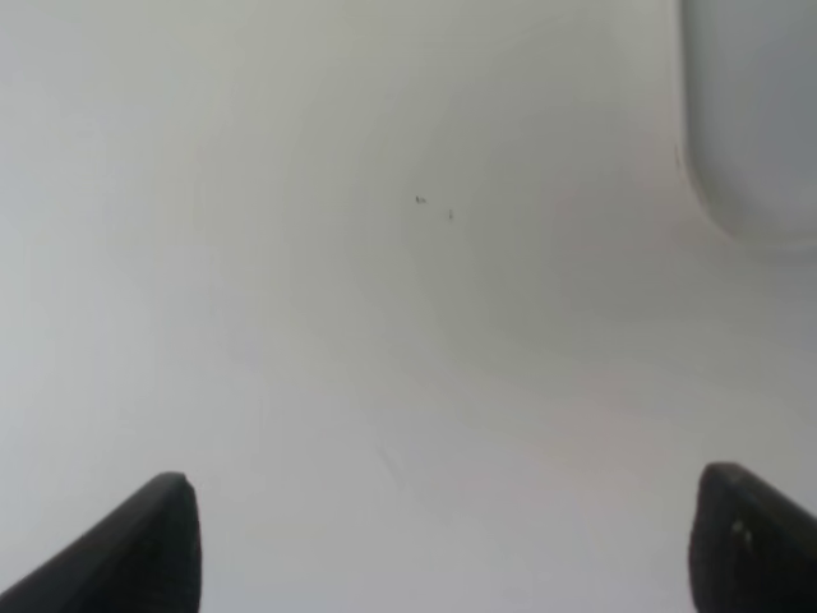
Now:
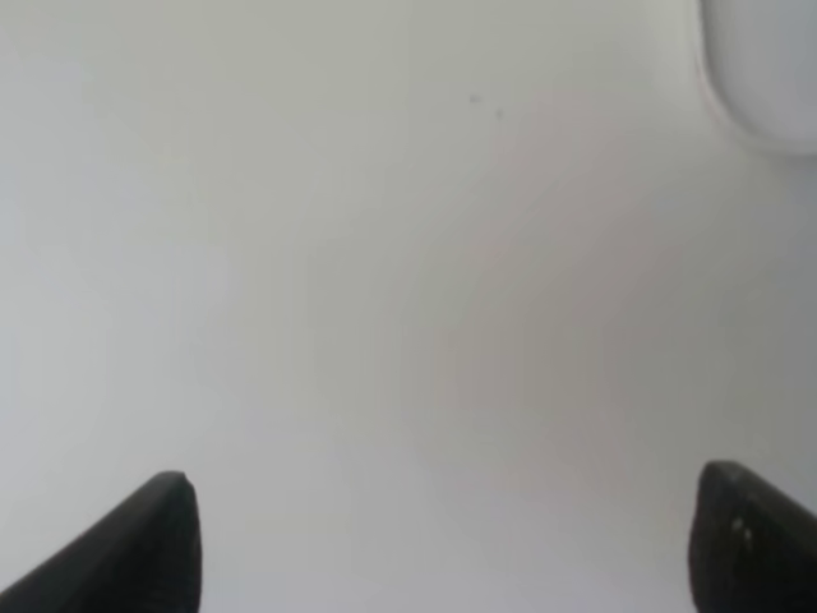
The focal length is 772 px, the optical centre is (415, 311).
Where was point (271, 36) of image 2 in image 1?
[158, 177]
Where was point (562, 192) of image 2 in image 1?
[518, 323]
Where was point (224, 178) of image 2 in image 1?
[119, 346]
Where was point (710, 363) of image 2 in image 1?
[681, 485]
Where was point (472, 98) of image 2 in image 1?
[410, 228]
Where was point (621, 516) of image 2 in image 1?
out of view
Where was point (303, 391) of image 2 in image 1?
[238, 562]
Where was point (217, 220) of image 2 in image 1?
[118, 394]
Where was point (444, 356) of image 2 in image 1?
[394, 507]
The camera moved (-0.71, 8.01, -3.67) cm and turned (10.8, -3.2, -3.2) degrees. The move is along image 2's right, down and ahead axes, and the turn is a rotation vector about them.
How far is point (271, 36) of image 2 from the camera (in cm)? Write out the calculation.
Same point in image 1: (158, 177)
Lens distortion: small
With the camera's turn undone = (158, 177) rotated by (-10.8, 3.2, 3.2) degrees = (212, 312)
Disparity in y = 312 - 36 = 276 px
Pixels from centre = 312 - 311 = 1 px
Depth = (focal length * move down - pixels from centre * move ahead) / disparity = (772 * 8.01 - 1 * (-3.67)) / 276 = (6183.72 - (-3.67)) / 276 = 6187.39 / 276 = 22.4 cm
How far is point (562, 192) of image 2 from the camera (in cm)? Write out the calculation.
Same point in image 1: (518, 323)
Lens distortion: small
With the camera's turn undone = (518, 323) rotated by (-10.8, 3.2, 3.2) degrees = (560, 479)
Disparity in y = 479 - 192 = 287 px
Pixels from centre = 479 - 311 = 168 px
Depth = (focal length * move down - pixels from centre * move ahead) / disparity = (772 * 8.01 - 168 * (-3.67)) / 287 = (6183.72 - (-616.56)) / 287 = 6800.28 / 287 = 23.7 cm
